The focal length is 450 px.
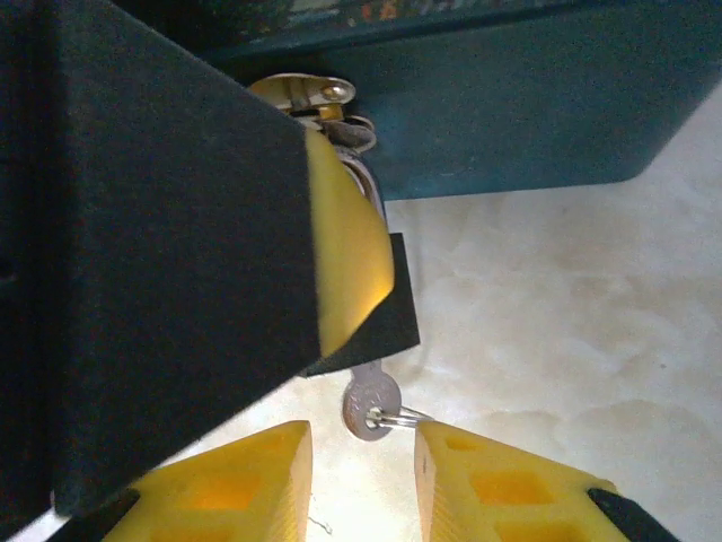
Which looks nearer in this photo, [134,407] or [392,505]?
[134,407]

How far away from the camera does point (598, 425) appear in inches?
4.59

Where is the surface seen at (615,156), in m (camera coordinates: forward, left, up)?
(0.104, -0.060, 0.028)

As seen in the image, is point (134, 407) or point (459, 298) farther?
point (459, 298)

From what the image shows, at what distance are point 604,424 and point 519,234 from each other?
0.185 feet

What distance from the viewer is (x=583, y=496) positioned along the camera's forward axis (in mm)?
62

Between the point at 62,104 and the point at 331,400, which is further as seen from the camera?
the point at 331,400

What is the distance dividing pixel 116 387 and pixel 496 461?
0.194 feet

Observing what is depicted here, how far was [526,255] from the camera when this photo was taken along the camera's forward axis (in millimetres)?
130

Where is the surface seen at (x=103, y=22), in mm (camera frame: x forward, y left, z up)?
(39, 23, 23)

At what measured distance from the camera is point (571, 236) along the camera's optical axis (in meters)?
0.128

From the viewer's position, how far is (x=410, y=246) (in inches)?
5.45

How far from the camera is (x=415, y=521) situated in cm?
12.2

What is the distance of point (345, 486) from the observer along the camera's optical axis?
0.128 metres

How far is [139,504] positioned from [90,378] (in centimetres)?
3.4

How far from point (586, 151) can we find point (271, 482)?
96 millimetres

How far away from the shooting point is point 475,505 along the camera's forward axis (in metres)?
0.061
